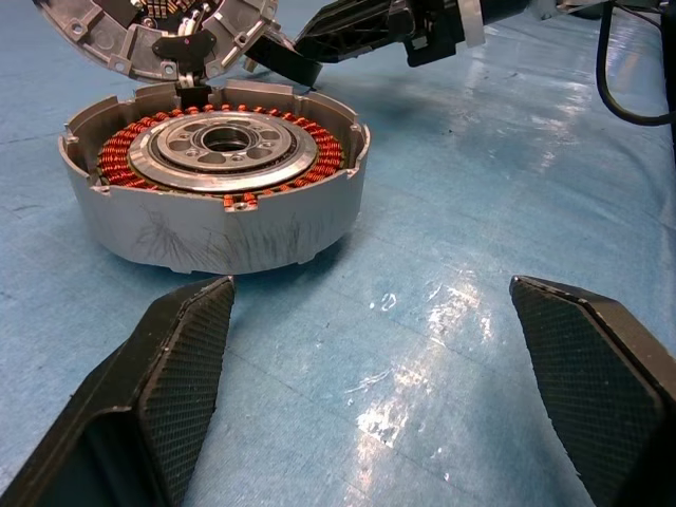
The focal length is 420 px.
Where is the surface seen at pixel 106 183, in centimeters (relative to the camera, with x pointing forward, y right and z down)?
(11.8, -6.6, -2.1)

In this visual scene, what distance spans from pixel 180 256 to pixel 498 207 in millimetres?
132

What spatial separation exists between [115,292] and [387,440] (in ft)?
0.280

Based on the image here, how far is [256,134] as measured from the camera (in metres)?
0.144

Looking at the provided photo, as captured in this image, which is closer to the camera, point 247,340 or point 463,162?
point 247,340

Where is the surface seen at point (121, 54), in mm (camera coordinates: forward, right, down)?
(154, -81, -76)

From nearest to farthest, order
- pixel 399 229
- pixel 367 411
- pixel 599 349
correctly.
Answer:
pixel 599 349 → pixel 367 411 → pixel 399 229

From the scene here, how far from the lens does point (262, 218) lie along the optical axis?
4.19 inches

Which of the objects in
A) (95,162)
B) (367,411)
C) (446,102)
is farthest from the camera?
(446,102)

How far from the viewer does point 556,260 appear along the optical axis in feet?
0.508

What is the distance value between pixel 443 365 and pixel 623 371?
5.2cm

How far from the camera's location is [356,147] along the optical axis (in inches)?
5.73

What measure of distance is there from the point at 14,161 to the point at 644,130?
14.00 inches

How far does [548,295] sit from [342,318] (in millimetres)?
56

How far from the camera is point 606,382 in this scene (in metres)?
0.068

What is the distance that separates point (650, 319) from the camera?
135 millimetres

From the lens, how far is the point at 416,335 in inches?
4.71

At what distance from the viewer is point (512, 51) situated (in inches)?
16.88

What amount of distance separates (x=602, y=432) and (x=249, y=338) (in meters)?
0.081

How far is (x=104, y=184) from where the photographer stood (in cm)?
11.9

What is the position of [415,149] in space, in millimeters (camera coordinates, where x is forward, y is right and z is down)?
(218, 40, -56)

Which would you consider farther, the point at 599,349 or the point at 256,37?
the point at 256,37

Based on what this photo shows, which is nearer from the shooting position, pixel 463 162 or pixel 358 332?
pixel 358 332
